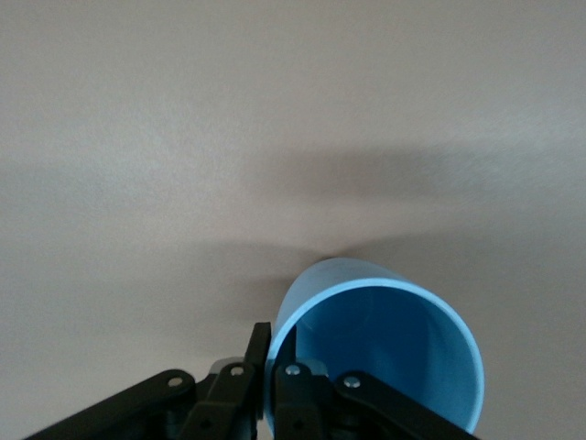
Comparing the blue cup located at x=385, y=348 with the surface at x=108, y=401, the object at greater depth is the blue cup located at x=385, y=348.
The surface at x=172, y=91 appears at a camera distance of 20.9cm.
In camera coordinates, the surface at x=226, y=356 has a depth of 23.5cm.
